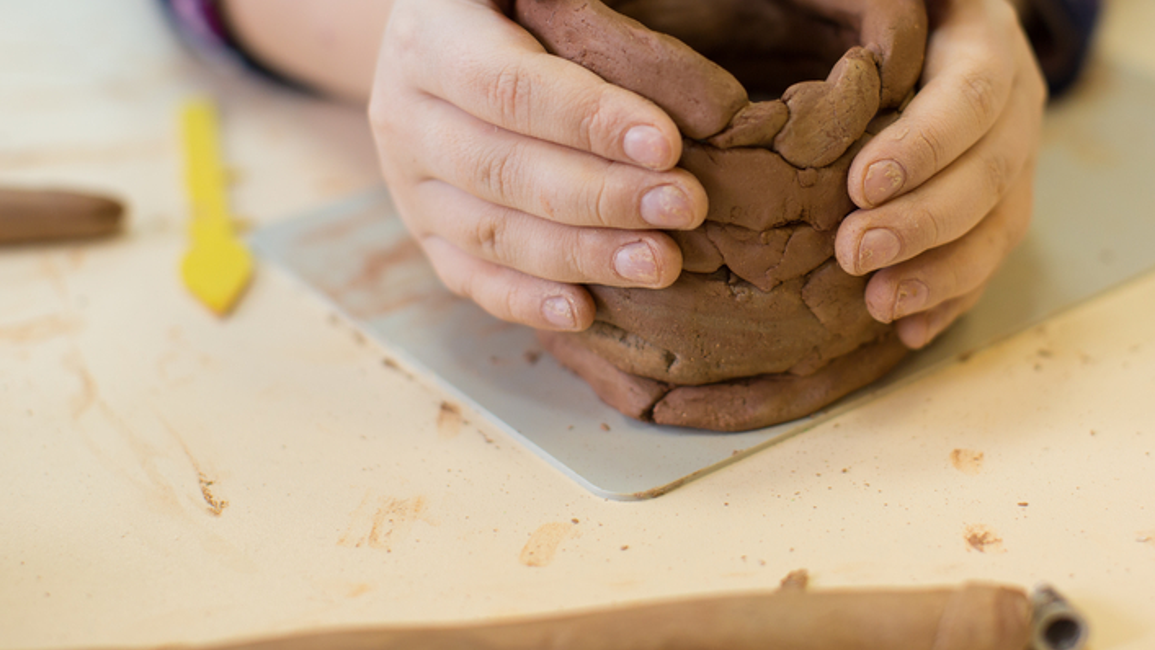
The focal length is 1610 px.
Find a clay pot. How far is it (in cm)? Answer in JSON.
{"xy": [755, 155], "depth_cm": 32.5}
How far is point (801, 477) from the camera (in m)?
0.334
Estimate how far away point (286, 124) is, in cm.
47.2
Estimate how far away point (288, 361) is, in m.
0.370
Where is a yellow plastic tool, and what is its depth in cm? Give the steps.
Location: (209, 216)
Edges: (195, 98), (222, 314)
Span in pixels = sqrt((222 - 195)**2 + (314 - 98)**2) = 218 px
Actual span ~ 5.6 cm
Depth = focal length * actual span / span in pixels = 1610 * 5.6 / 218 = 41.4 cm
